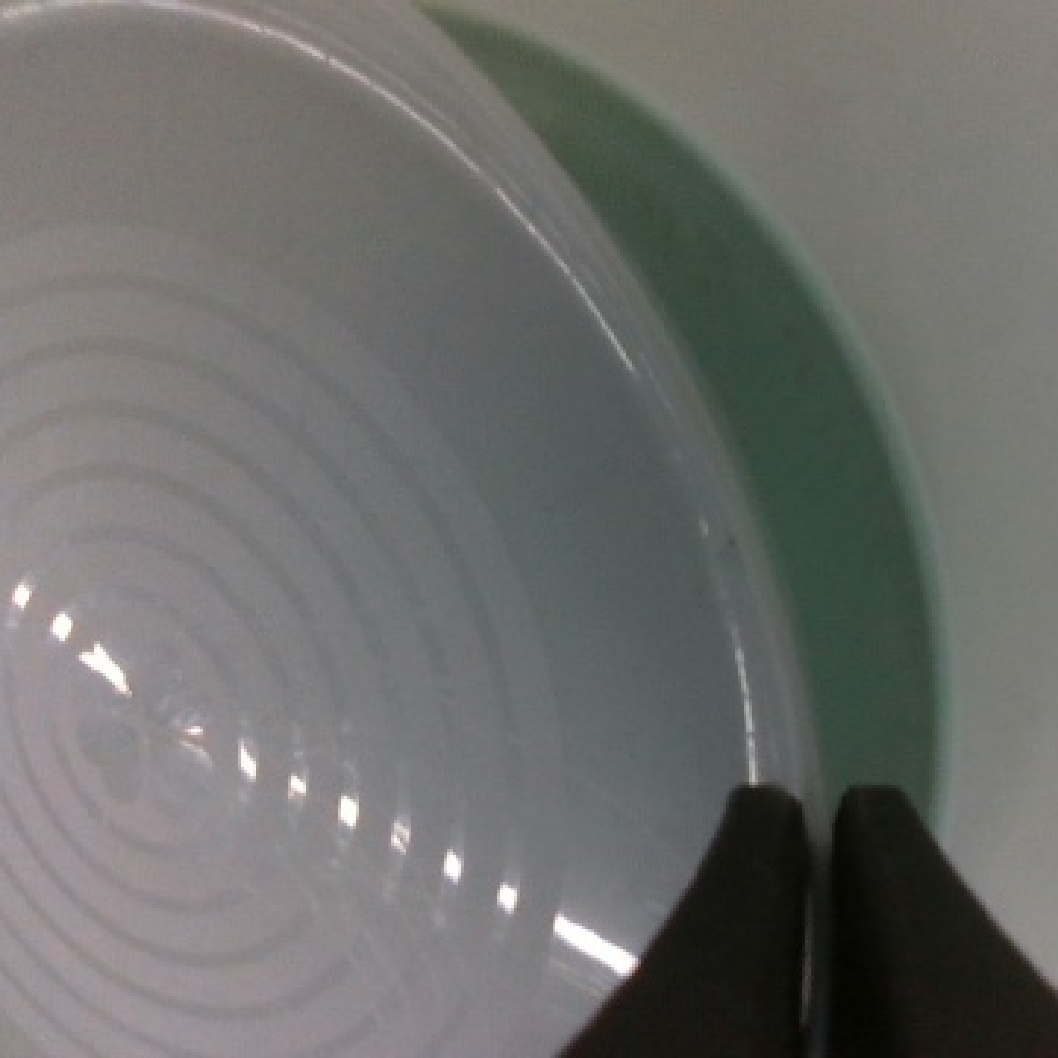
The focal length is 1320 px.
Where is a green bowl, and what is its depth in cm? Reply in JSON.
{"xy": [836, 501], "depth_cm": 17.8}
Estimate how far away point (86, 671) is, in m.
0.152
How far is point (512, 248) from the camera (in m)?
0.143
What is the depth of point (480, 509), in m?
0.143
